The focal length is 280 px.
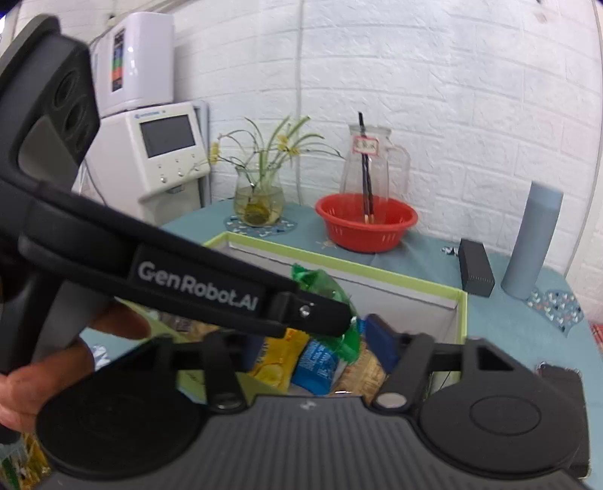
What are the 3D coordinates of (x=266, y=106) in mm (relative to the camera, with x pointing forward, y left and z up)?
(607, 109, 346)

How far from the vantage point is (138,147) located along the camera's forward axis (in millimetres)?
541

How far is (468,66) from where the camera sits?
0.38 meters

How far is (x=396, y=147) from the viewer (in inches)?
17.55

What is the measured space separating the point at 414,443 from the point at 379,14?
63.5 centimetres

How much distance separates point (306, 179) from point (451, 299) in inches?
18.93

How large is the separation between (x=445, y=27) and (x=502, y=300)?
0.50m

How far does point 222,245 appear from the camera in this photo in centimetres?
32.8

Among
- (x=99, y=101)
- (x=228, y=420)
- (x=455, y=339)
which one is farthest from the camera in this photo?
(x=99, y=101)

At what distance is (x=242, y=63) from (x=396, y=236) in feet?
1.84

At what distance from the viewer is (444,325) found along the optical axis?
247mm

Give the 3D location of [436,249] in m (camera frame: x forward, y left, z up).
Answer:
(0.502, -0.239, 0.002)

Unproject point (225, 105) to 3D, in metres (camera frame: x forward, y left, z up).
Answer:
(0.655, 0.229, 0.387)

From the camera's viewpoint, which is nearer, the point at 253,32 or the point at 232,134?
the point at 253,32

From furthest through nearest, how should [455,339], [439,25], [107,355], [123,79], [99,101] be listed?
[99,101]
[123,79]
[439,25]
[107,355]
[455,339]

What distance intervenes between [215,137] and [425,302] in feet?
2.30

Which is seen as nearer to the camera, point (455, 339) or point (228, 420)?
point (228, 420)

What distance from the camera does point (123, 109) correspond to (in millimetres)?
534

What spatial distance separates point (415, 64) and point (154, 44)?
64.2 centimetres

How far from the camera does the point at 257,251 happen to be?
0.32 metres

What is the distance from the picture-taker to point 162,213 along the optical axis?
2.260 feet

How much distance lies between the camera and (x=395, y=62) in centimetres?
44.1

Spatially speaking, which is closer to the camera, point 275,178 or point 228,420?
point 228,420
